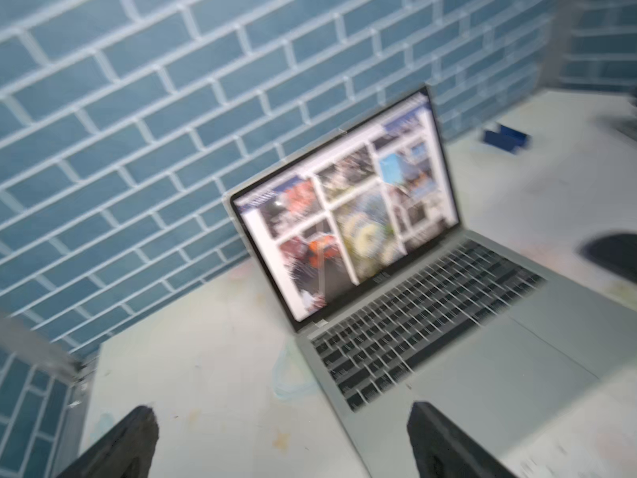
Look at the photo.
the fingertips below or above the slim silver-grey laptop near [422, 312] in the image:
below
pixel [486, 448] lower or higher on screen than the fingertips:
lower
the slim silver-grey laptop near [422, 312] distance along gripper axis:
215mm
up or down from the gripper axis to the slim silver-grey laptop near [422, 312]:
down
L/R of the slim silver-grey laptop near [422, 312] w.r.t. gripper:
right
